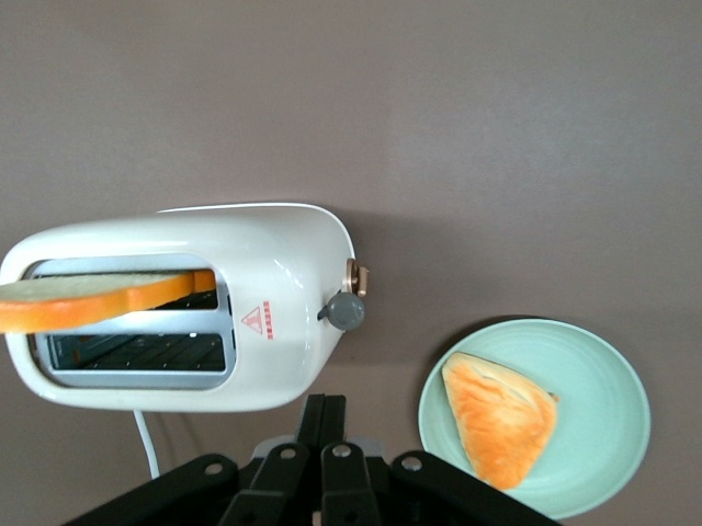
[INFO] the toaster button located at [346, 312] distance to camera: 26.7cm.
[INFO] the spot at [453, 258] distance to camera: 39.1cm.
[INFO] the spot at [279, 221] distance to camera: 27.6cm.
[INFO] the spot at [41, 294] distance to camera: 21.3cm.
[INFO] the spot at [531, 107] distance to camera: 35.9cm.
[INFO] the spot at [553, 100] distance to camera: 35.5cm.
